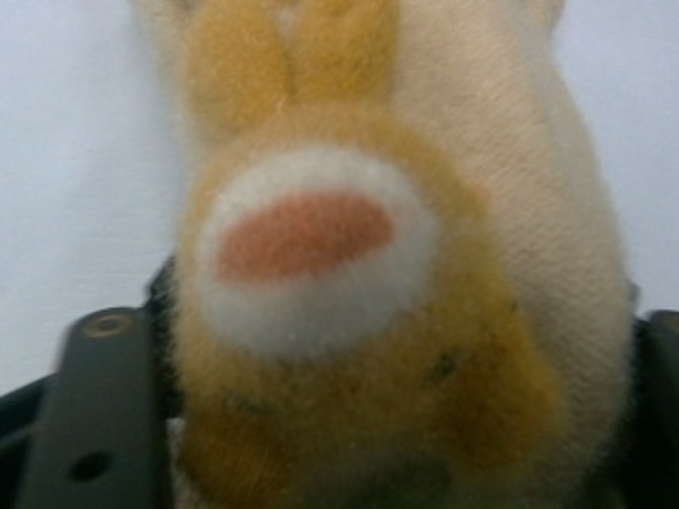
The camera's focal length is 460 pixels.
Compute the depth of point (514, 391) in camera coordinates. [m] Maybe 0.066 m.
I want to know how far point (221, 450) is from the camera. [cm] It's about 6.8 cm away.
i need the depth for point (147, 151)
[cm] 11.5 cm, roughly.
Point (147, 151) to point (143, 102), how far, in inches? About 0.5 in, straight-line.
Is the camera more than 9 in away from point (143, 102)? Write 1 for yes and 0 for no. 0
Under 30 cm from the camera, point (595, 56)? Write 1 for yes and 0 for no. 1
